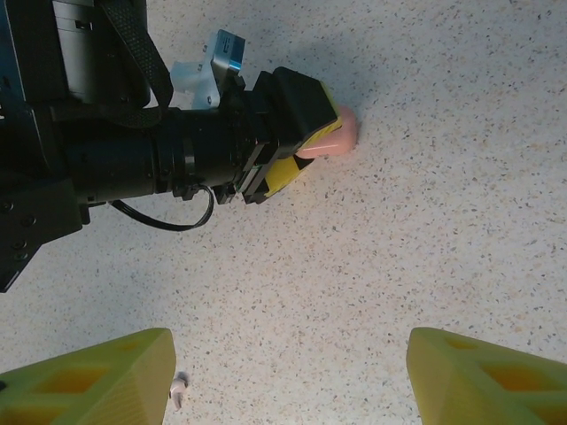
How far does the camera sit from the spot at (400, 352)?
(A) 507 mm
(B) 150 mm
(C) 82 mm
(D) 276 mm
(D)
How far does the camera sit from the spot at (276, 16)?
(A) 381 mm
(B) 965 mm
(C) 606 mm
(D) 239 mm
(A)
How far does the camera sit from the spot at (97, 256)?
(A) 446 mm
(B) 224 mm
(A)
How far does the camera sit from the spot at (438, 44)?
(A) 178 mm
(B) 506 mm
(C) 301 mm
(C)
How far does the camera sit from the spot at (318, 220)?
(A) 181 mm
(B) 101 mm
(C) 57 mm
(D) 323 mm
(D)
How far does the camera sit from the spot at (199, 146)?
(A) 815 mm
(B) 227 mm
(C) 532 mm
(D) 347 mm
(B)
Tell me the distance between the camera and the spot at (384, 153).
(A) 163 mm
(B) 306 mm
(C) 1080 mm
(D) 575 mm
(B)
Kindly provide the distance between the spot at (97, 256) and the spot at (384, 153).
(A) 1279 mm
(B) 849 mm
(C) 373 mm
(D) 563 mm
(C)
